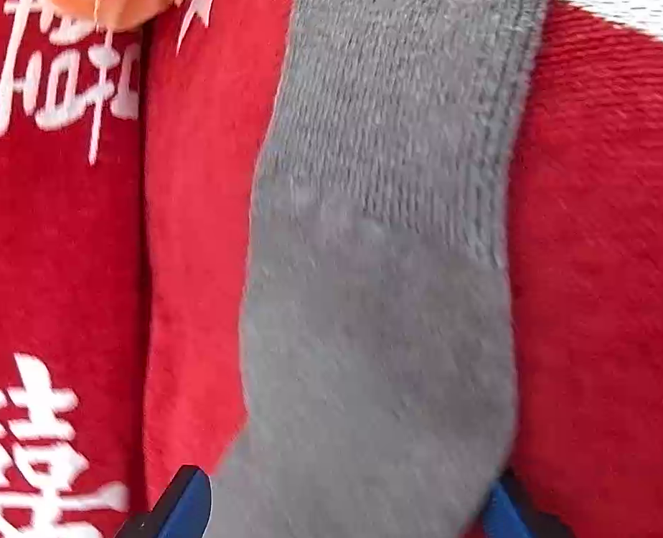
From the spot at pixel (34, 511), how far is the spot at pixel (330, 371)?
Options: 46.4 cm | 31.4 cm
31.4 cm
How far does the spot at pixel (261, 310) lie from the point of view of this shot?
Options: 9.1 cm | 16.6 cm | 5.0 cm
16.6 cm
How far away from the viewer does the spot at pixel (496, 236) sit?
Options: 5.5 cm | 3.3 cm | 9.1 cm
9.1 cm
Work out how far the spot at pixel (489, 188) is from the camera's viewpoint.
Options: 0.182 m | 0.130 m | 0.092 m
0.092 m
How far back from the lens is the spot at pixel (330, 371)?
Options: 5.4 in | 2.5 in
5.4 in
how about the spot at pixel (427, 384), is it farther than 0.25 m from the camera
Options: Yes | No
No
